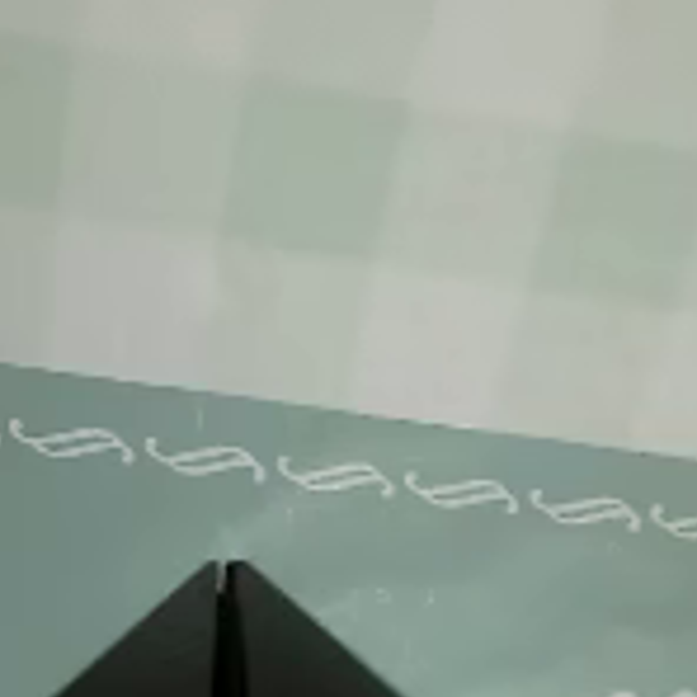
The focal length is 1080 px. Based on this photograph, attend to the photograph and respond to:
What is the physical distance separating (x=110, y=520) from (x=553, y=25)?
0.176 m

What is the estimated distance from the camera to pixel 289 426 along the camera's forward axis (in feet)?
0.991

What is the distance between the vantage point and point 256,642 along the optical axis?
0.506ft

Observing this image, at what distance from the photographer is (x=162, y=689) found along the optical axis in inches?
5.29

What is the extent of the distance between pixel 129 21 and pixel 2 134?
42 mm

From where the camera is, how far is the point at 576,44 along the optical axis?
279 mm

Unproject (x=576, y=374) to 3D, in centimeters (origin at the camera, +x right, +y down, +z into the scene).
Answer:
(6.3, 0.7, 31.1)

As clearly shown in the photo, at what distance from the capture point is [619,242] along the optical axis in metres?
0.300

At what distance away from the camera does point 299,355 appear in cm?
29.6

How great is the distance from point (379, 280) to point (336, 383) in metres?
0.031

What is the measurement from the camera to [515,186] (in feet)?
0.950

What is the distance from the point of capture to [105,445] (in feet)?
0.967

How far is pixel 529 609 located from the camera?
33.3cm

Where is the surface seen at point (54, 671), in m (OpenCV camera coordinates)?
(-0.088, 0.097, 0.313)

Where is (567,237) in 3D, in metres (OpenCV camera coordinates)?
(0.057, -0.029, 0.297)

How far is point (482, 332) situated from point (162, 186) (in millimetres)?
96

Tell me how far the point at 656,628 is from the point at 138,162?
21.1cm

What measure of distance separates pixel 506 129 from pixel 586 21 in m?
0.031
